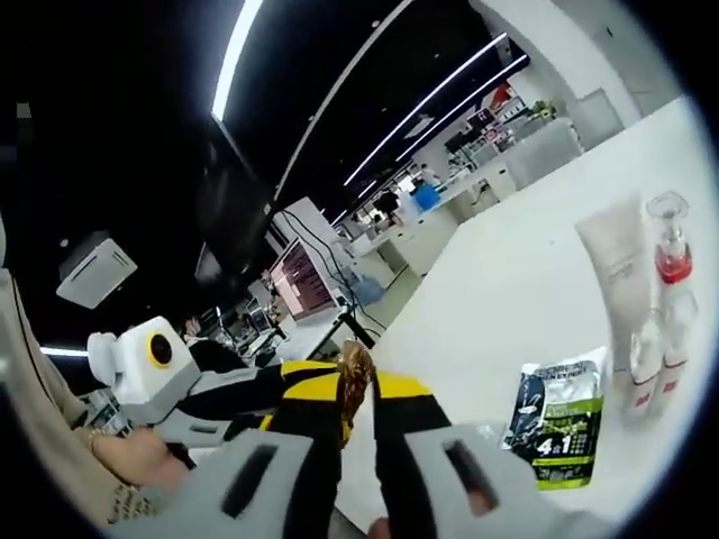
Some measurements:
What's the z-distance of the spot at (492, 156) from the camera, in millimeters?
2729

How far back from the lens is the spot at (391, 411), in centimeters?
7.0

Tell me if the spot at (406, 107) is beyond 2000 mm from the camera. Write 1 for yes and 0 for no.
1

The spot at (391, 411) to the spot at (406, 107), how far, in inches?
194.6

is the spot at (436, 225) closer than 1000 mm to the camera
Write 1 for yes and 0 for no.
0

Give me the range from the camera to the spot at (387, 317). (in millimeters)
2827

